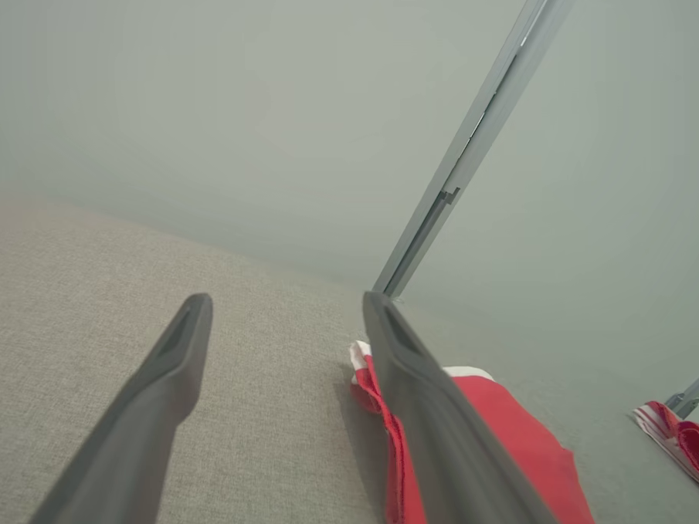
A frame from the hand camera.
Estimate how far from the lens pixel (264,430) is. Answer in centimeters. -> Roughly 22.7 centimeters from the viewpoint.
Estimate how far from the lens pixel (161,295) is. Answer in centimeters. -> Roughly 30.1 centimeters from the viewpoint.
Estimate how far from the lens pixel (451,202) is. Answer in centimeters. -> Roughly 77.7 centimeters from the viewpoint.
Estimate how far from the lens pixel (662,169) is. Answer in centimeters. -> Roughly 82.8 centimeters from the viewpoint.
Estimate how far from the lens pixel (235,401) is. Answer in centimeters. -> Roughly 23.6 centimeters from the viewpoint.
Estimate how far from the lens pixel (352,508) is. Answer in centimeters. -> Roughly 20.9 centimeters from the viewpoint.
